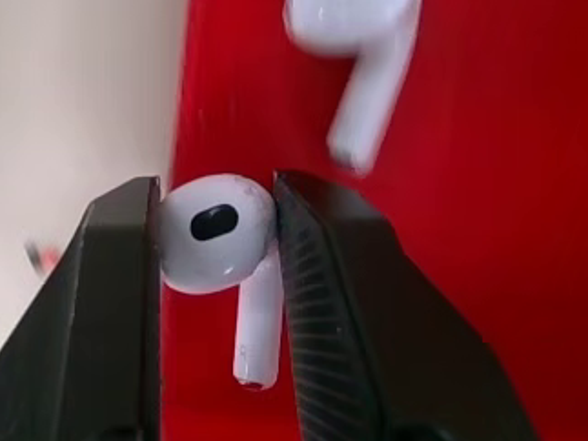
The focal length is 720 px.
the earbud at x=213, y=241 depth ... 9.6 centimetres
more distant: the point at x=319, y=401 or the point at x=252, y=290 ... the point at x=252, y=290
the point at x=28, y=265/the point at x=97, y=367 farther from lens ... the point at x=28, y=265
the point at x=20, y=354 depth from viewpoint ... 6.6 centimetres
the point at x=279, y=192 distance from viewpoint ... 9.9 centimetres
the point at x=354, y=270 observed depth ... 7.4 centimetres
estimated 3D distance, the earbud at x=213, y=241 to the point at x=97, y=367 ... 3.4 centimetres
